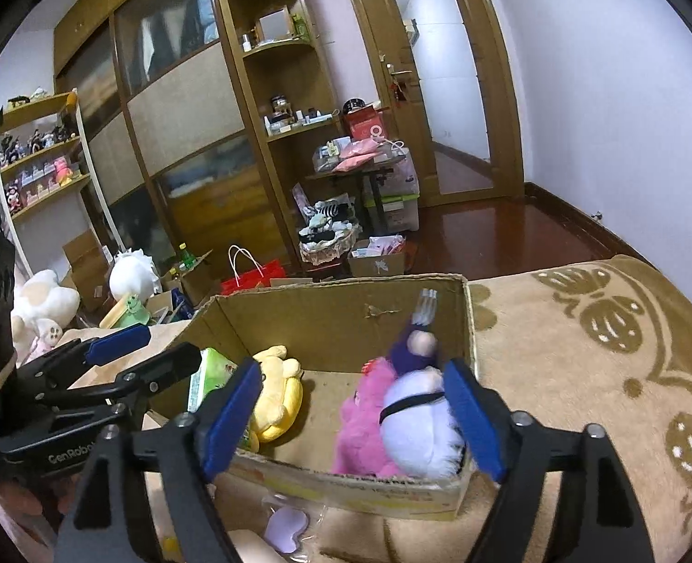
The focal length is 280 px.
[INFO] range to the point at (432, 71): 136 cm
[INFO] depth of the open cardboard box at (335, 317): 24 cm
[INFO] range to the point at (457, 338): 21 cm
[INFO] depth of the green-and-white tissue pack: 20 cm
[INFO] est. distance the point at (225, 167) to the pink plush at (359, 432): 142 cm
[INFO] yellow plush position in the image: (281, 395)
